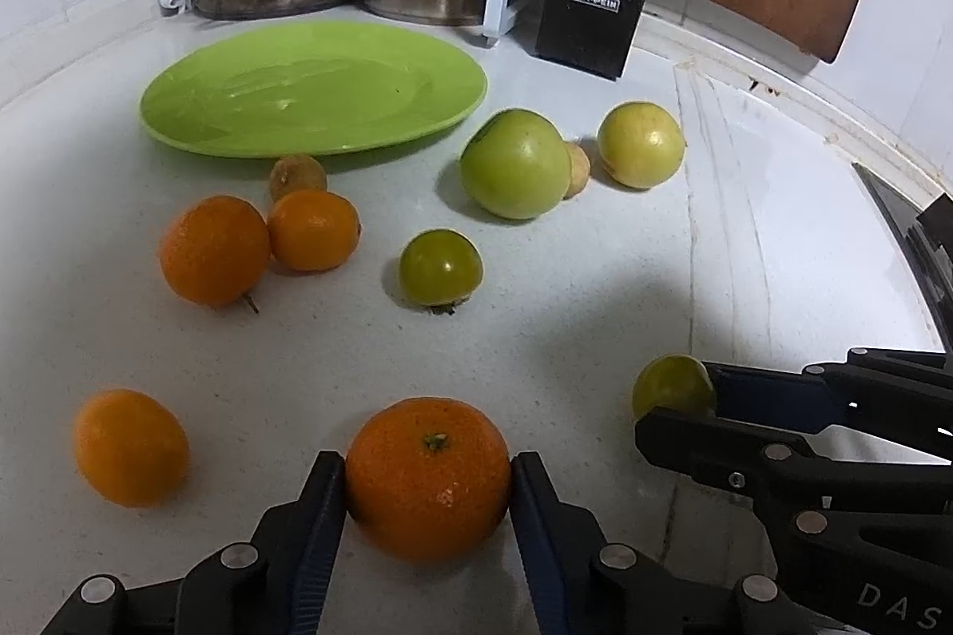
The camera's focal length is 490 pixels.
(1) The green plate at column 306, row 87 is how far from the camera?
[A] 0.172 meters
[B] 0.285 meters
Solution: B
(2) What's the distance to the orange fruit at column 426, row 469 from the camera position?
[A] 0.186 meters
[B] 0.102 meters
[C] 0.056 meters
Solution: B
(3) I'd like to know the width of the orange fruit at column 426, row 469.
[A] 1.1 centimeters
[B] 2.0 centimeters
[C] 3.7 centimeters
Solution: C
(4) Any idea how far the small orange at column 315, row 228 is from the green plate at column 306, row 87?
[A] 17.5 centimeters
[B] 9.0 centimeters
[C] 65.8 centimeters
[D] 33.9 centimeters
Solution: A
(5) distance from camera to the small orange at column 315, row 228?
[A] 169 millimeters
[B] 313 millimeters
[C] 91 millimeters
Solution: A
